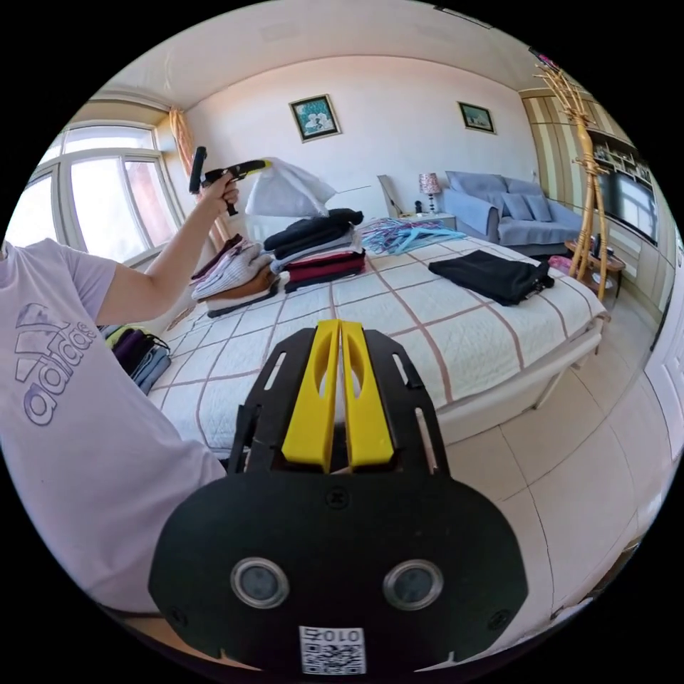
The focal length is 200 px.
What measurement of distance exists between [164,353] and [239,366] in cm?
49.0

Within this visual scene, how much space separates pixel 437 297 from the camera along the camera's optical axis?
1.593ft

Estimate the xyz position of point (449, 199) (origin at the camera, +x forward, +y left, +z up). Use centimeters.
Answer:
(165.9, -116.3, 163.9)

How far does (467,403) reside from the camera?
35.1 centimetres

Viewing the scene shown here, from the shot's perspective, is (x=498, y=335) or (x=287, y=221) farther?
(x=287, y=221)

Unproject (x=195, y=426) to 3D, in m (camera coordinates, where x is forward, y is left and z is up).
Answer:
(0.402, 0.373, -0.194)

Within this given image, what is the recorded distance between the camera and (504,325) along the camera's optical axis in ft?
1.163

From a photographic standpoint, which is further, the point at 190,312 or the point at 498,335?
the point at 190,312

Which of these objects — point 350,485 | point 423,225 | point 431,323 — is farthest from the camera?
point 423,225

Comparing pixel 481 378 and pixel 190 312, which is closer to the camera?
pixel 481 378

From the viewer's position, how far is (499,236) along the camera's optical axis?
1.341 metres

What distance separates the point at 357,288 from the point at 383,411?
0.611 meters

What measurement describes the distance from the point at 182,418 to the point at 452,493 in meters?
0.607

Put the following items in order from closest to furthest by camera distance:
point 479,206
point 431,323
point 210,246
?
point 431,323, point 479,206, point 210,246

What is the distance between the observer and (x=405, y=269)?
683mm

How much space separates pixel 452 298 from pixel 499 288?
0.125 meters

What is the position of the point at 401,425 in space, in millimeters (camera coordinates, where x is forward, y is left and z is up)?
(68, -21, -28)

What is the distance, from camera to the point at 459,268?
0.510 m

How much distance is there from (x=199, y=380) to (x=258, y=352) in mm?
200

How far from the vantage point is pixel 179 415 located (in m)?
0.419

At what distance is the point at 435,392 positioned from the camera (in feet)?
1.145

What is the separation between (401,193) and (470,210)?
83.2 cm

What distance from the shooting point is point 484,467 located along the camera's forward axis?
61.1cm
